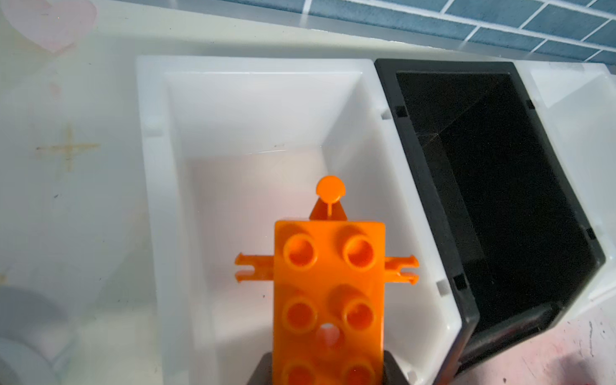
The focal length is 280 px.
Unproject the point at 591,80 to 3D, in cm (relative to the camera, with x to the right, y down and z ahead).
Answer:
(25.4, -9.4, 23.5)

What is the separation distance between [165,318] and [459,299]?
0.410 ft

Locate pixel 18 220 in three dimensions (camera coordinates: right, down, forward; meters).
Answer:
(-0.159, 0.014, 0.166)

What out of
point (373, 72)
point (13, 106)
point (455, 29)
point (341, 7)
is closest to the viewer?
point (373, 72)

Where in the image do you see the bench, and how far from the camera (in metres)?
(42, 210), 0.170 metres

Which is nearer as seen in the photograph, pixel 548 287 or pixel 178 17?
pixel 548 287

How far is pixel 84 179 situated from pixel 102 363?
3.92 inches

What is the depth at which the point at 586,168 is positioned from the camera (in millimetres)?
249

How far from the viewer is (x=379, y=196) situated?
0.531ft

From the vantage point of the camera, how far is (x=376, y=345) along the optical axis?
7.6 centimetres

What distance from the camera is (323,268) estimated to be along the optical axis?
3.11 inches

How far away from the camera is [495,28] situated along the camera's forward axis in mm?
339

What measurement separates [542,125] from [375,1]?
7.85 inches

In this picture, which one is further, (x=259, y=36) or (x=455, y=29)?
(x=455, y=29)

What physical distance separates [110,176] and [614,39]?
24.90 inches

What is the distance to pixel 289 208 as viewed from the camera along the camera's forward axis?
0.202 metres

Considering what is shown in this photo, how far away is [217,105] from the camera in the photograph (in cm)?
15.7

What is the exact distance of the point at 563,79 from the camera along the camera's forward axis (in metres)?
0.220
